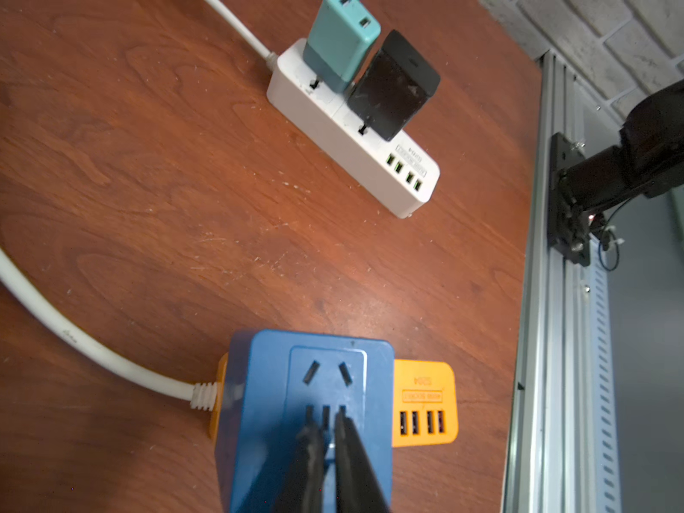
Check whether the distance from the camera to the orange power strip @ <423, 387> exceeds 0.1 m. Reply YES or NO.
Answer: YES.
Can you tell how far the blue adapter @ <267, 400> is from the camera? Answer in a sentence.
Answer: It's roughly 0.083 m from the lens.
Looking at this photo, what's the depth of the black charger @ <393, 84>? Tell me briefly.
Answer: Roughly 0.203 m from the viewpoint.
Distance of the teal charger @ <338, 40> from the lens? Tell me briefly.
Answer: Approximately 0.199 m.
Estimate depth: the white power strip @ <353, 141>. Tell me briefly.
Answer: Around 0.223 m.
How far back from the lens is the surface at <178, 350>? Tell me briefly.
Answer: Around 0.157 m.
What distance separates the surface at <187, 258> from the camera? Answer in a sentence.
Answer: I'd say 0.171 m.
